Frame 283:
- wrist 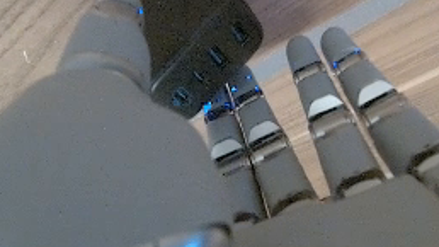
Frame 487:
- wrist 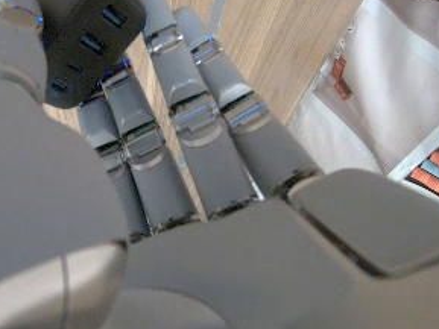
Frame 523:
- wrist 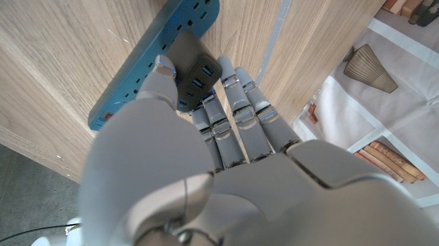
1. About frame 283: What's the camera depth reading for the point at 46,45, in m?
0.204 metres
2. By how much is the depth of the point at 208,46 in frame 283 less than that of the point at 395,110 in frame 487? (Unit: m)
0.445 metres
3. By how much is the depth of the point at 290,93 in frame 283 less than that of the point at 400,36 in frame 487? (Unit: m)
0.269 metres
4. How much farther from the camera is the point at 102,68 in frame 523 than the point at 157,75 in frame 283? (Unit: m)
0.067 metres
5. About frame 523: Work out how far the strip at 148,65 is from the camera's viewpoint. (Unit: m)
0.193 metres
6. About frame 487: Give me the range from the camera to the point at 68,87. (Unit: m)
0.122 metres
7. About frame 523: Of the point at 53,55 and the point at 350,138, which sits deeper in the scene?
the point at 350,138
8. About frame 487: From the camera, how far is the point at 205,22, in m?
0.390 metres
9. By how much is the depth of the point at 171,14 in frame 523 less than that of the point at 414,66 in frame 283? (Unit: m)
0.097 metres
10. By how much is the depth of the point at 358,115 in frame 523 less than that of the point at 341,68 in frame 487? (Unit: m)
0.208 metres
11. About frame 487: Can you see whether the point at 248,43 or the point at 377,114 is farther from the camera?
the point at 377,114
